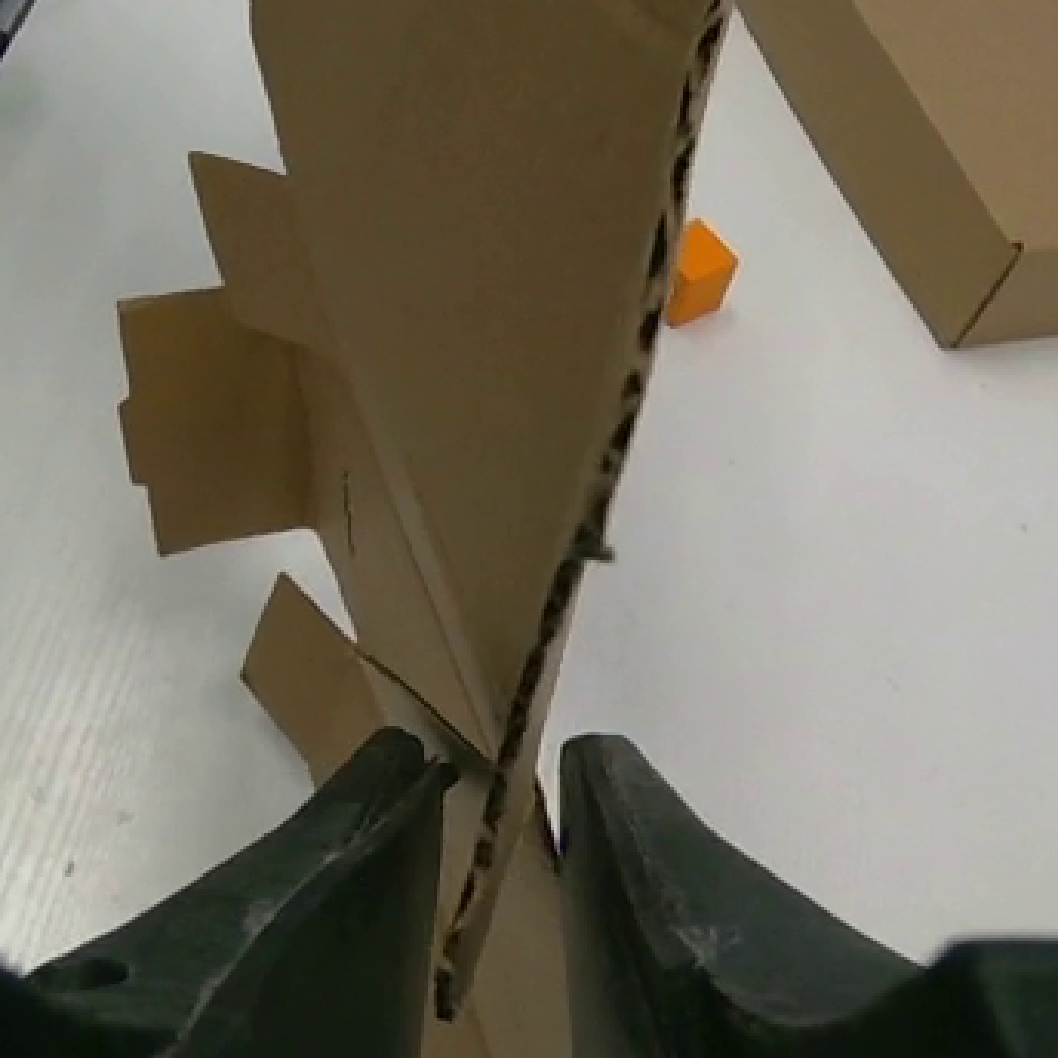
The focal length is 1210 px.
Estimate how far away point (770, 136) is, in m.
0.593
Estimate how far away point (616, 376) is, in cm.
10.4
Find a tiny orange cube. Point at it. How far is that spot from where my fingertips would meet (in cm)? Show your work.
Where the fingertips would meet: at (494, 763), depth ~ 14.9 cm
Tiny orange cube: at (702, 269), depth ~ 50.3 cm
Forward = object depth - fingertip depth = 50.3 - 14.9 = 35.4 cm
Right of the fingertips ~ 8.1 cm
Down from the fingertips ~ -16.1 cm
Distance = sqrt(forward**2 + right**2 + down**2) = sqrt(35.4**2 + 8.1**2 + (-16.1)**2) = 39.7 cm
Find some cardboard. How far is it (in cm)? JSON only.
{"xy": [1053, 158], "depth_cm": 51.7}
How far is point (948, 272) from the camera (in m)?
0.523
